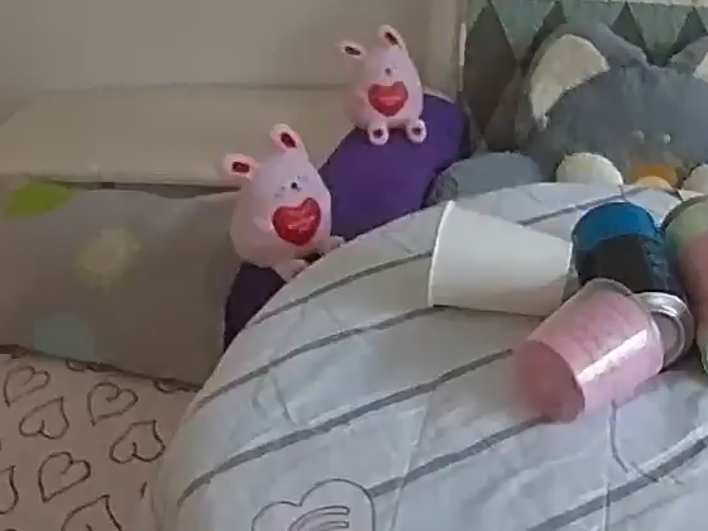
**Question:** The pink cup width?
A) 6.4 inches B) 11.7 inches C) 3.5 inches
**Answer:** C

